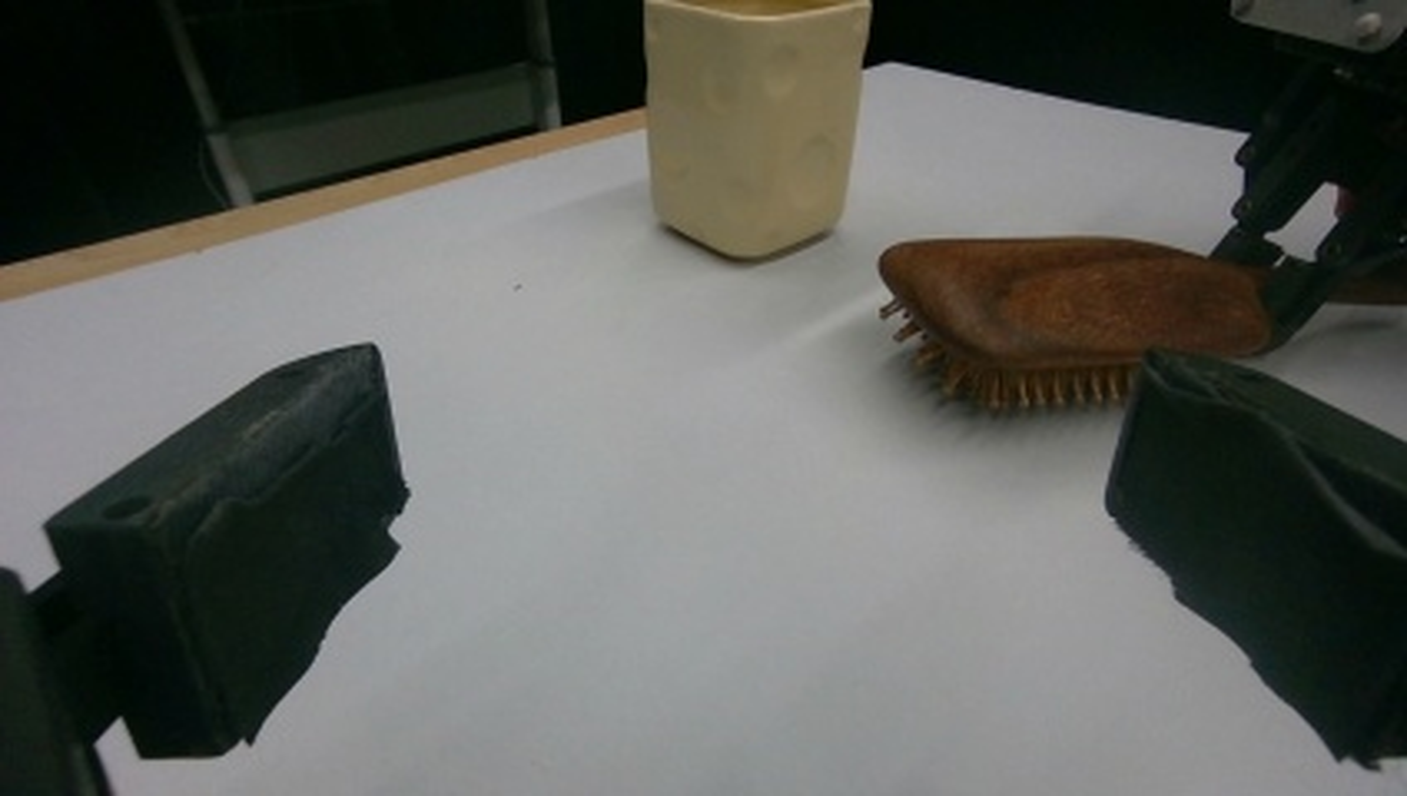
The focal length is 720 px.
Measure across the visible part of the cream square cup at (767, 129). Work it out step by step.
Real span ≈ 9.7 cm
Edge pixels: (648, 129), (854, 129)
Apparent span = 854 - 648 = 206 px
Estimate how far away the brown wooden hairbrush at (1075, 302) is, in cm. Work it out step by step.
Real span ≈ 6.1 cm
Edge pixels: (1075, 240), (1075, 402)
Apparent span = 402 - 240 = 162 px
Distance from the camera = focal length × real span / apparent span = 720 × 6.1 / 162 = 27.1 cm
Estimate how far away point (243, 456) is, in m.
0.065
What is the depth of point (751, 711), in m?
0.170
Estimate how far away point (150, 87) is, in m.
1.356
